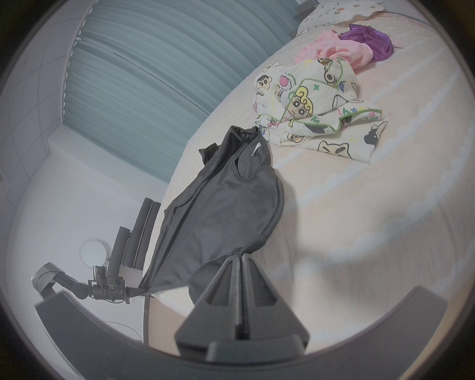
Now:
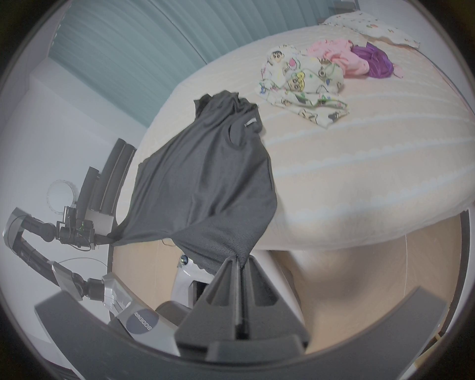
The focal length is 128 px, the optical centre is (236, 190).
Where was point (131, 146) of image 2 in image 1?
[158, 204]
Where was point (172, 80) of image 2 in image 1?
[182, 137]
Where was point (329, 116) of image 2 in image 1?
[365, 139]
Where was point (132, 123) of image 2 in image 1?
[156, 182]
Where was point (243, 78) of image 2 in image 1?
[240, 120]
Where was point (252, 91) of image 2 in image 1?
hidden
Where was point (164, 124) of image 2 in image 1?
[177, 186]
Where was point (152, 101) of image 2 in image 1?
[170, 160]
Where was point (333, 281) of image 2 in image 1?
out of view
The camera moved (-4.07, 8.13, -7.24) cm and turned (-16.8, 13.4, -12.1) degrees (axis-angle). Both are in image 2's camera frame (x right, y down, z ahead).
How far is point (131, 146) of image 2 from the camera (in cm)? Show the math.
Same point in image 1: (158, 204)
Lens distortion: too large to triangulate
Depth by eye ≈ 174.3 cm
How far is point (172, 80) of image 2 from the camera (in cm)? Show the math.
Same point in image 1: (182, 137)
Lens distortion: too large to triangulate
Depth by eye ≈ 128.9 cm
